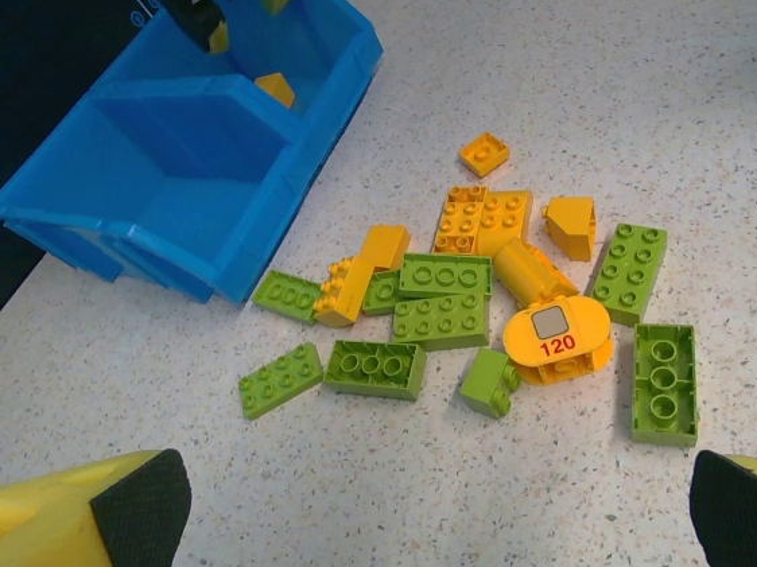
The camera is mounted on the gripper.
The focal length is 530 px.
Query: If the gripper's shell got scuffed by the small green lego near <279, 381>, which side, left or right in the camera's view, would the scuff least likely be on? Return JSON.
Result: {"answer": "right"}
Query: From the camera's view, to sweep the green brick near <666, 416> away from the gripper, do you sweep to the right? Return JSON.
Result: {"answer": "yes"}
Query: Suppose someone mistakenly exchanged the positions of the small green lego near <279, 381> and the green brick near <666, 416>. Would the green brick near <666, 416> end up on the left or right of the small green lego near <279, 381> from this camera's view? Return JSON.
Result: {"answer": "left"}
